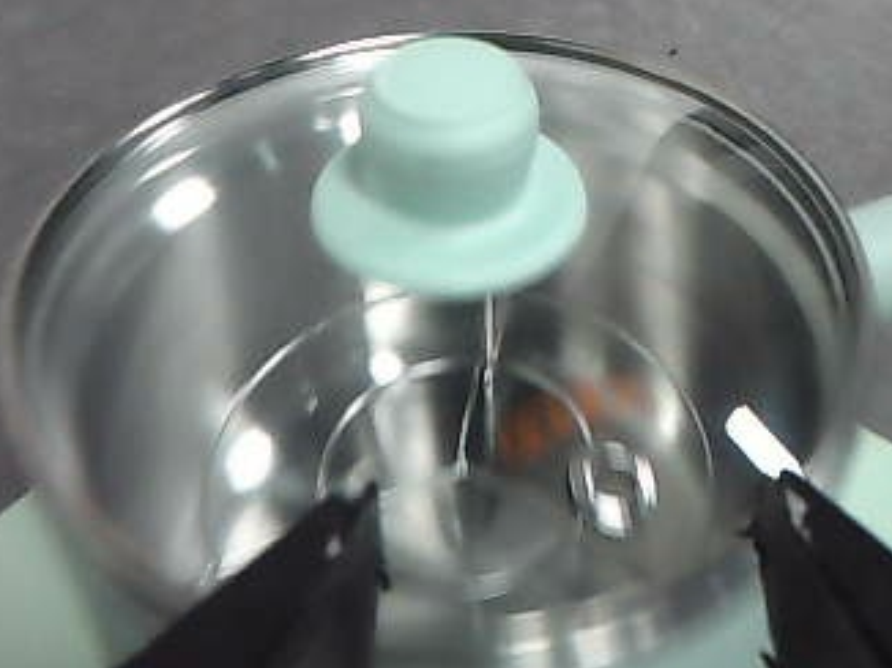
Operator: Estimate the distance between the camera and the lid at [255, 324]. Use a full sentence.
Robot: The camera's distance to the lid at [255, 324] comes out to 27.6 cm.
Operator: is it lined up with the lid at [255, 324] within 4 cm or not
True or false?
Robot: False.
